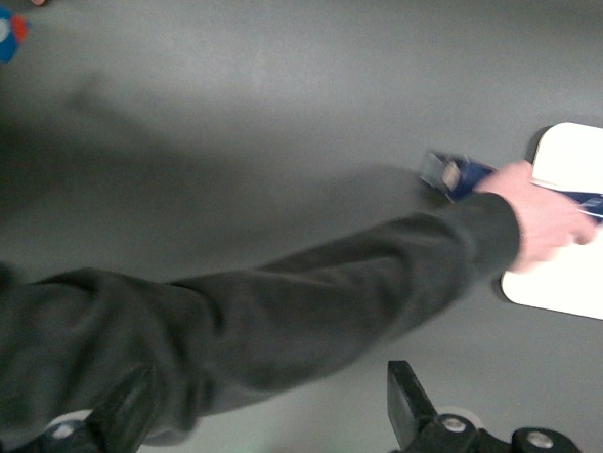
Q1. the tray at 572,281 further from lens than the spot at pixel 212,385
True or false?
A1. True

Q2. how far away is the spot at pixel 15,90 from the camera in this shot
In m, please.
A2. 0.523 metres

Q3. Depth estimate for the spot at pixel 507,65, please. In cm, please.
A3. 50.7 centimetres

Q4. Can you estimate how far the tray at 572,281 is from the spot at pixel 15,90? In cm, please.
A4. 80.7 centimetres

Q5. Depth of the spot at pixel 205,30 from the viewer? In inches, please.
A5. 20.1 inches

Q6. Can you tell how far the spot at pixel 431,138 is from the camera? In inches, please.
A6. 20.6 inches

